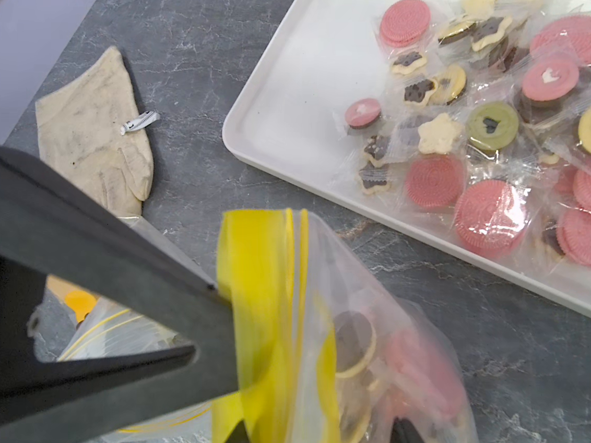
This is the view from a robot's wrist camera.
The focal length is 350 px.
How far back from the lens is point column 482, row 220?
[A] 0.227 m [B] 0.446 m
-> A
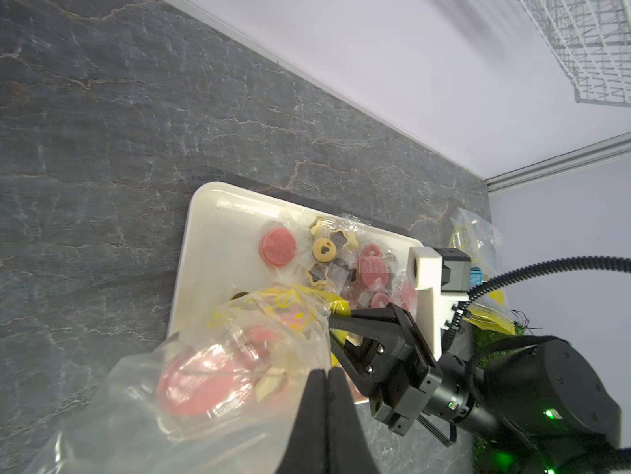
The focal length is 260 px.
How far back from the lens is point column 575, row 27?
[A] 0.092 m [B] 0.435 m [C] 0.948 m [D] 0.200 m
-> D
